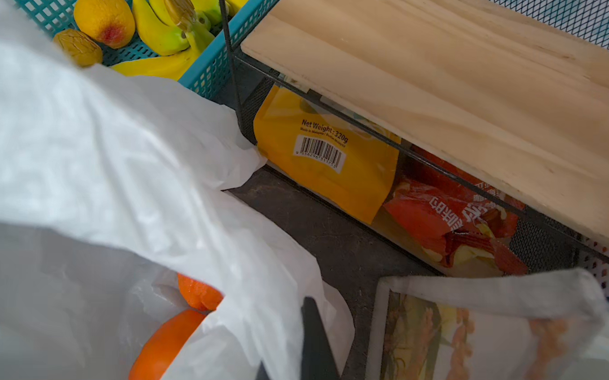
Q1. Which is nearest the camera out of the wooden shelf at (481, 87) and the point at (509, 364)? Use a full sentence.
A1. In the depth comparison of the wooden shelf at (481, 87) and the point at (509, 364), the closer one is the point at (509, 364).

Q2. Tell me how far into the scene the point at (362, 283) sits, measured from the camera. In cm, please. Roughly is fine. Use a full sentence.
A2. The distance from the camera to the point at (362, 283) is 32 cm.

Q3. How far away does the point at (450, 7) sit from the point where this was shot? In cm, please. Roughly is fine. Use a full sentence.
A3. In camera coordinates, the point at (450, 7) has a depth of 23 cm.

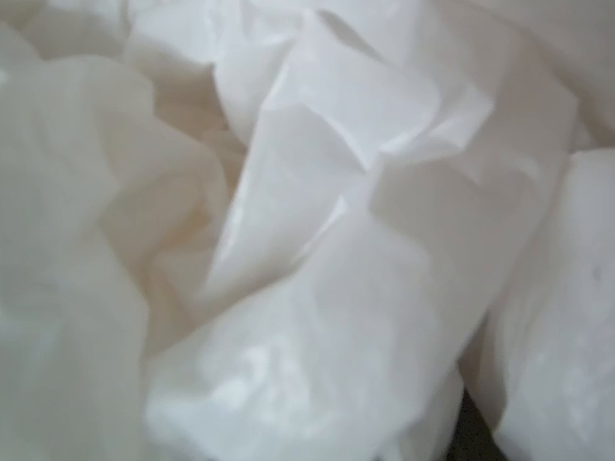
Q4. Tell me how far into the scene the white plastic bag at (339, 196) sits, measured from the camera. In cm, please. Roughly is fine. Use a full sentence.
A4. The distance from the camera to the white plastic bag at (339, 196) is 6 cm.

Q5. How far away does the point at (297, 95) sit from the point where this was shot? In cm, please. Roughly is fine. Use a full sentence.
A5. In camera coordinates, the point at (297, 95) has a depth of 6 cm.

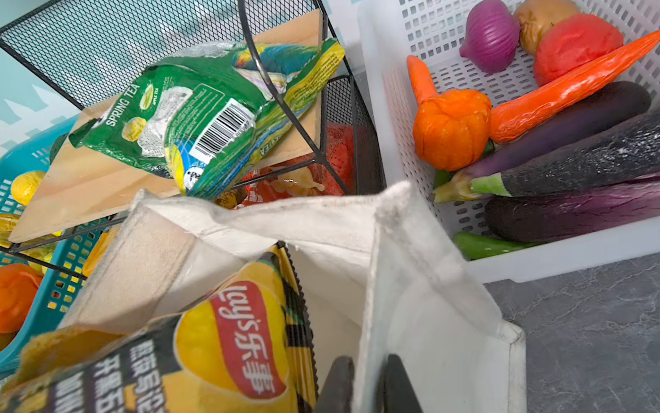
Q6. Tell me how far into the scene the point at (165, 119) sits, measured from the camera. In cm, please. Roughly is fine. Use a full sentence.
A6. The distance from the camera to the point at (165, 119) is 19 cm.

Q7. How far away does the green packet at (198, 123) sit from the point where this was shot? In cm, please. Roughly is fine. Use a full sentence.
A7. In camera coordinates, the green packet at (198, 123) has a depth of 18 cm.

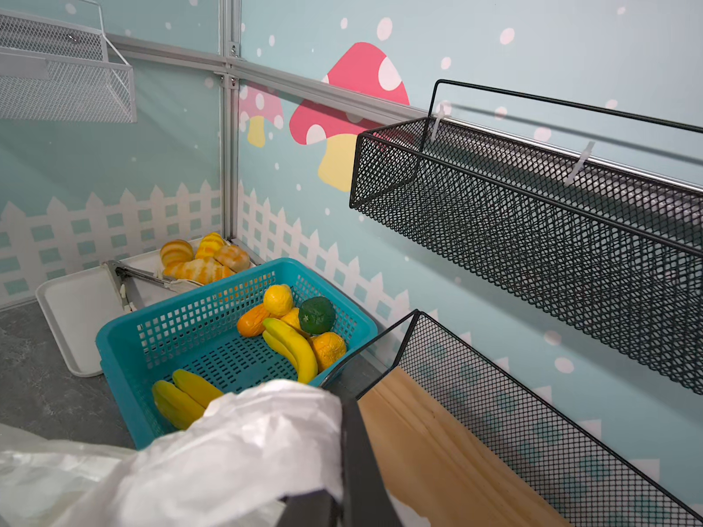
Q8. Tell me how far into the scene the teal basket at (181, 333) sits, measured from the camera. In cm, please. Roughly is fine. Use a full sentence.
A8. The distance from the camera to the teal basket at (181, 333) is 49 cm.

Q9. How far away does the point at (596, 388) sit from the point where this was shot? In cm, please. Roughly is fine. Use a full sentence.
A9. In camera coordinates, the point at (596, 388) has a depth of 40 cm.

